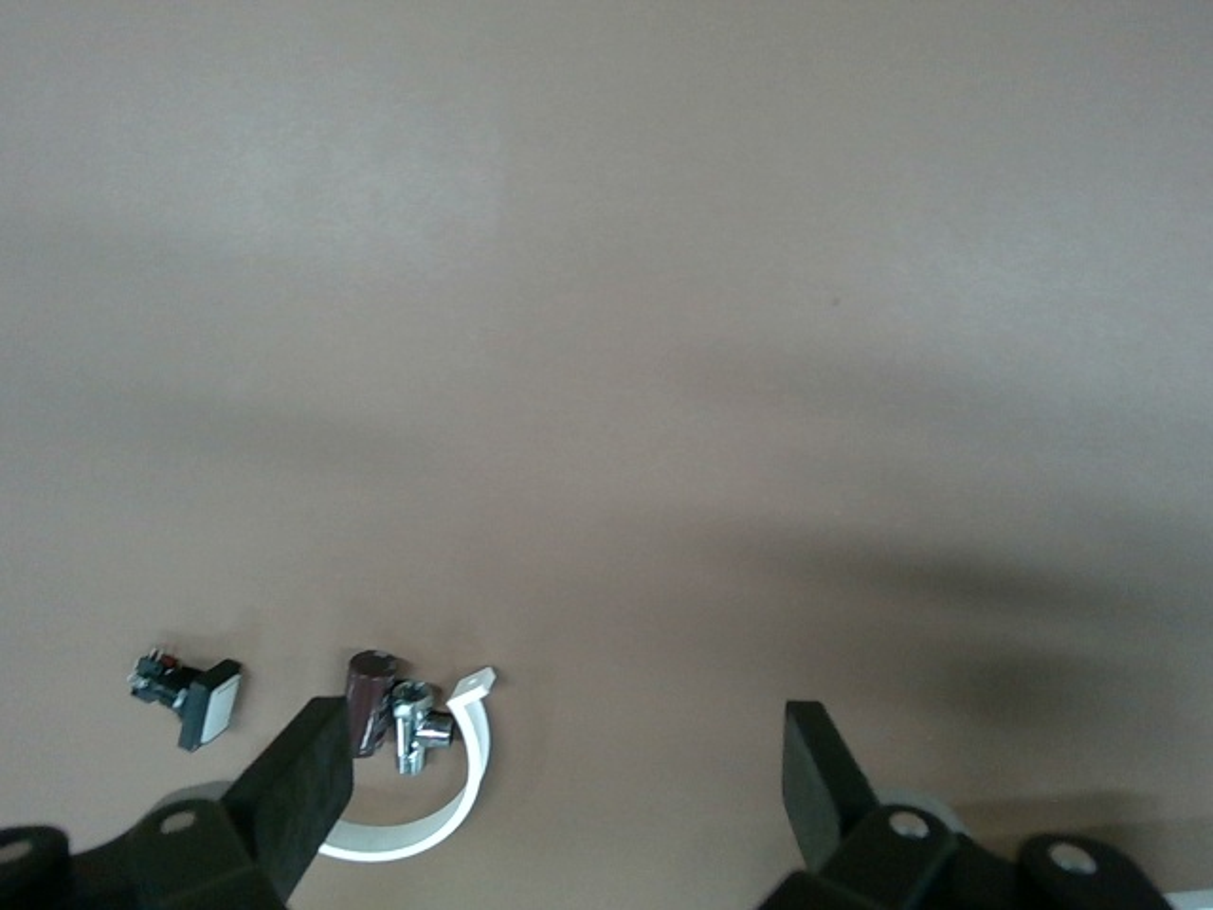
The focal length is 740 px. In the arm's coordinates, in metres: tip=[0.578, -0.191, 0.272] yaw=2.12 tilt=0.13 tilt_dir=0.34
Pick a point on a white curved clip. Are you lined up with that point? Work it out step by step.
White curved clip: pixel (351, 842)
Where the gripper would land: (607, 468)
Error right in the image ≈ -0.180 m
Error up in the image ≈ -0.256 m
Image right, in the arm's axes = (cos(yaw), sin(yaw)) = (cos(2.12), sin(2.12)) = (-0.522, 0.853)
Image up, in the arm's axes = (-sin(yaw), cos(yaw)) = (-0.853, -0.522)
Move = error right × image right + error up × image up = -0.180 × (-0.522, 0.853) + (-0.256) × (-0.853, -0.522) = (0.312, -0.020) m
New position = tip + move = (0.578, -0.191) + (0.312, -0.020) = (0.890, -0.211) m
Length of the move = √(0.312² + (-0.020)²) = 0.313 m
Lined up (within 0.02 m)? 0.313 ≥ 0.02, so no
